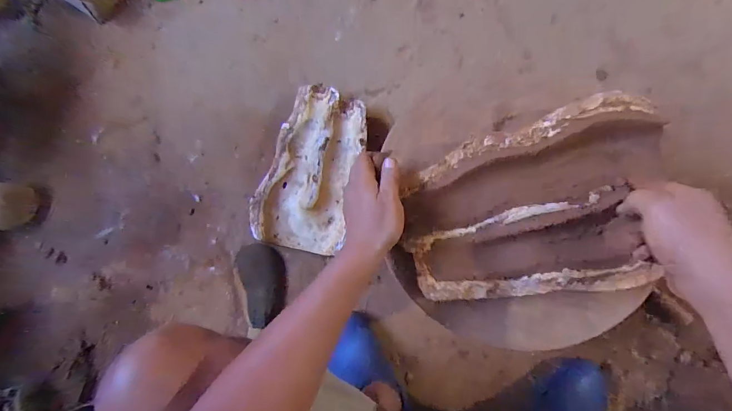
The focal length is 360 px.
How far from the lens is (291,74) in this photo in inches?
33.06

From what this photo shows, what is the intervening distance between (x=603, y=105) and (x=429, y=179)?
235mm

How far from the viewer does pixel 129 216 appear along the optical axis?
32.45 inches

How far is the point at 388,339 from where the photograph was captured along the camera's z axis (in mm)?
729

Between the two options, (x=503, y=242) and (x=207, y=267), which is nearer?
(x=503, y=242)

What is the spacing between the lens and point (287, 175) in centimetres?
77.7

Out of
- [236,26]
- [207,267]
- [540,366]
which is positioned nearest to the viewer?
[540,366]

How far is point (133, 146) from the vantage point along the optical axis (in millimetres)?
823

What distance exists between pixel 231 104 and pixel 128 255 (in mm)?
423

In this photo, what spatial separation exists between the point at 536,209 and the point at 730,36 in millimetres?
877

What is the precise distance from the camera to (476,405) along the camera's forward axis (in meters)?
0.68

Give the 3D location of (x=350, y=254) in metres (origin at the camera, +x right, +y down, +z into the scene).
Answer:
(-0.017, 0.053, 0.388)

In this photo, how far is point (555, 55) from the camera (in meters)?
0.84

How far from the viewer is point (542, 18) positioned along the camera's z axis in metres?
0.88

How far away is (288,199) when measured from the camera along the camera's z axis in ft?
2.54

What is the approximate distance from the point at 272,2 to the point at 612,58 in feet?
2.75

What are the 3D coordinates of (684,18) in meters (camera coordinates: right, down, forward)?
(0.771, -0.455, 0.862)

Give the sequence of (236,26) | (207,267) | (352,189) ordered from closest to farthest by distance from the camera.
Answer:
(352,189) < (207,267) < (236,26)

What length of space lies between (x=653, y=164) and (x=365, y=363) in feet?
1.89

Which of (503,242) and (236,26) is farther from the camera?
(236,26)

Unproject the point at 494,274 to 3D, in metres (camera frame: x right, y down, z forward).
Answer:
(0.159, 0.086, 0.441)

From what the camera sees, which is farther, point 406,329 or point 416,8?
point 416,8

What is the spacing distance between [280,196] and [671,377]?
84.5 cm
